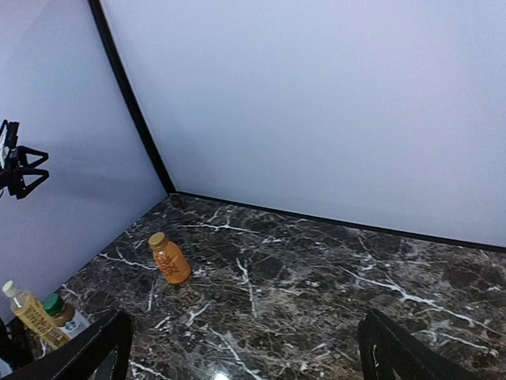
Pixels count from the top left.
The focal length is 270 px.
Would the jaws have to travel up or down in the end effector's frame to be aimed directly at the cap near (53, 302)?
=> down
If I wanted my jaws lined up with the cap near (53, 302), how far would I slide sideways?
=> 33.3 centimetres left
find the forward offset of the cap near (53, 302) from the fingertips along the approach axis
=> ~17.7 centimetres
